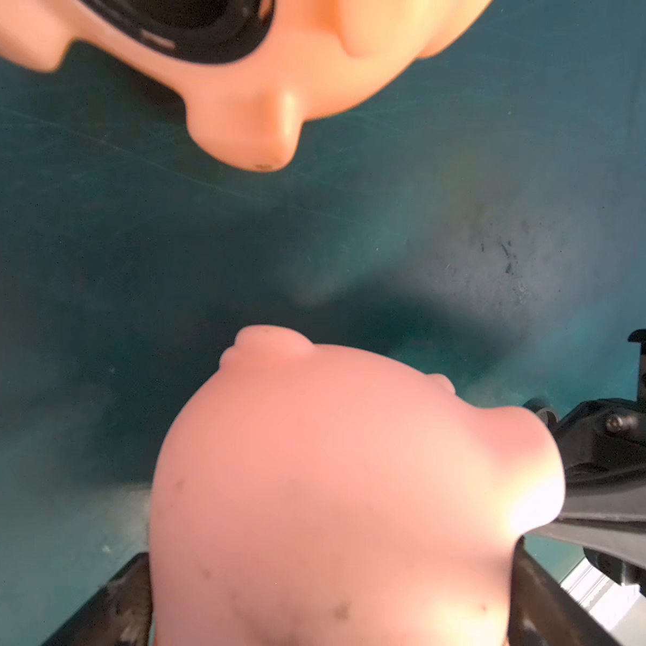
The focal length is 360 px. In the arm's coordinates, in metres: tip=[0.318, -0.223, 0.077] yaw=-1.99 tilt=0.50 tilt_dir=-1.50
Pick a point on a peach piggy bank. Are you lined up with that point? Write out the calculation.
Peach piggy bank: at (349, 496)
Going straight down, the gripper lands at: (324, 540)
Error right in the picture ≈ -0.002 m
Error up in the picture ≈ 0.024 m
Picture right, in the arm's axes = (cos(yaw), sin(yaw)) = (cos(-1.99), sin(-1.99)) = (-0.407, -0.913)
Picture up, in the arm's axes = (-sin(yaw), cos(yaw)) = (0.913, -0.407)
Move = error right · picture right + error up · picture up = -0.002 · (-0.407, -0.913) + 0.024 · (0.913, -0.407) = (0.023, -0.008) m
New position = tip + move = (0.318, -0.223) + (0.023, -0.008) = (0.341, -0.231) m
Distance to move = √(0.023² + (-0.008)²) = 0.024 m
Lined up (within 0.02 m)? 0.024 ≥ 0.02, so no
